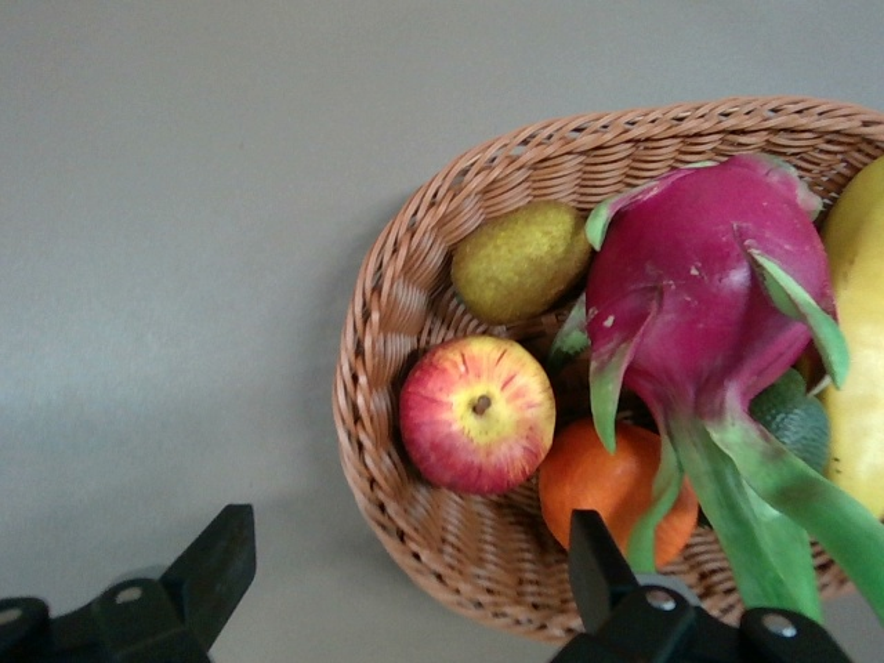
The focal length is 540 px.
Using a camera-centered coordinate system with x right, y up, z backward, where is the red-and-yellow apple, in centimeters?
(1.3, -2.7, -22.7)

